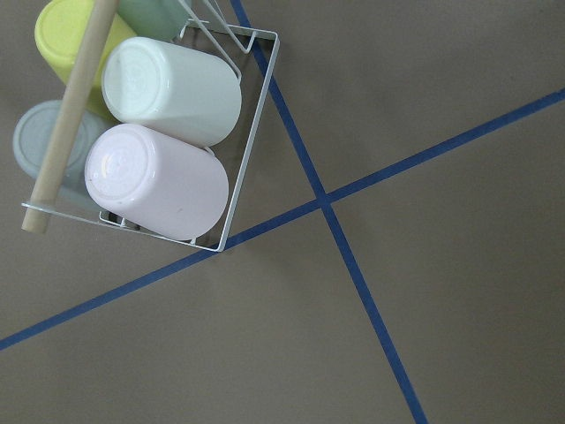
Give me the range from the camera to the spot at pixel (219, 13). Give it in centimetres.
43.5cm.
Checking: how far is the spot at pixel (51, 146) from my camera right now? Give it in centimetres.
Roughly 25.3cm.
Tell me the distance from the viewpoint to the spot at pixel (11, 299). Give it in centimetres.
Roughly 43.5cm.
